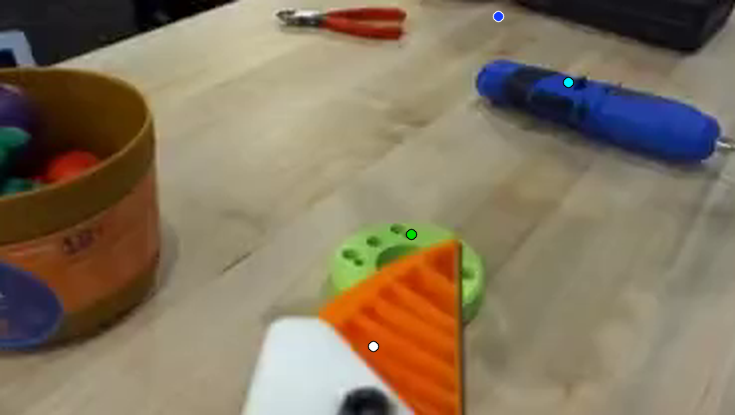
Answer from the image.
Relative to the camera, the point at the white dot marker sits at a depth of 15.7 centimetres.
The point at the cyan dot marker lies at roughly 59.0 centimetres from the camera.
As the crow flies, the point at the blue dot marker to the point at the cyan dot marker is 26.4 centimetres.
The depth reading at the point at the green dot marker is 44.4 centimetres.
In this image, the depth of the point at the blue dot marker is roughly 82.7 centimetres.
